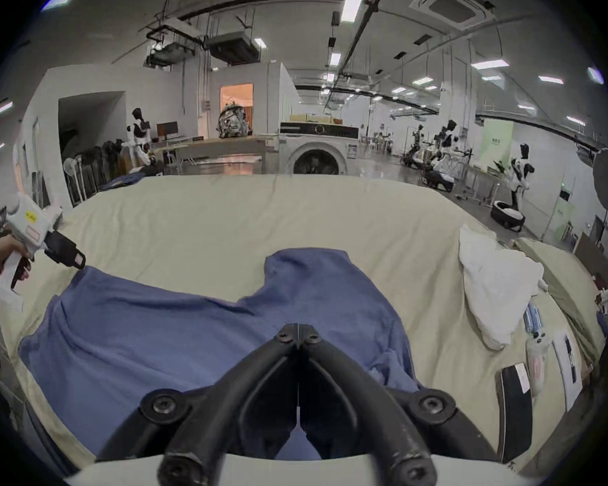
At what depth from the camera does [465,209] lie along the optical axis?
8.544ft

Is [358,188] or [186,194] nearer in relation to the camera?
[186,194]

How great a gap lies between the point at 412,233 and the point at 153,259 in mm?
608

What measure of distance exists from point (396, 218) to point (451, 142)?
13.206ft

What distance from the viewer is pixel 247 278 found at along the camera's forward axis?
1.012ft

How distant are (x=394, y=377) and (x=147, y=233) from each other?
1.905 feet

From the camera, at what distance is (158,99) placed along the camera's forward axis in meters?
3.320

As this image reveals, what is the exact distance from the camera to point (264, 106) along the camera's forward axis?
4979 mm

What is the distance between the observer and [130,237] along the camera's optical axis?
1.220ft

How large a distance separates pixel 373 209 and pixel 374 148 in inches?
277.29

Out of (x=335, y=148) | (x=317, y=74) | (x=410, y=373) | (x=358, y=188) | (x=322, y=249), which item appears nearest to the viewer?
(x=410, y=373)

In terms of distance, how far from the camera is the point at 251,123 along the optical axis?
5.276m

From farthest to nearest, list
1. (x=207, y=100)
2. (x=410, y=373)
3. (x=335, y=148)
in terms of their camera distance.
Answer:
(x=207, y=100)
(x=335, y=148)
(x=410, y=373)

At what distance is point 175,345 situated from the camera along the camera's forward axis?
0.635ft

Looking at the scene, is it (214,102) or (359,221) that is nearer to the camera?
(359,221)

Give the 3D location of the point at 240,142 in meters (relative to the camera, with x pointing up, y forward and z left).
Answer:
(0.676, 1.148, 0.425)

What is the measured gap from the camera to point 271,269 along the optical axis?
1.048 ft

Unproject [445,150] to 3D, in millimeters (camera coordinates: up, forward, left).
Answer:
(1891, 2993, -2935)

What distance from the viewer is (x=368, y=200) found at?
629 mm

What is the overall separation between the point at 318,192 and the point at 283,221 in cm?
25.1

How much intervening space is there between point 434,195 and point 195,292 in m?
1.034

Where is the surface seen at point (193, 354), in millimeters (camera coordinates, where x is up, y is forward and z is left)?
(-139, 189, 136)
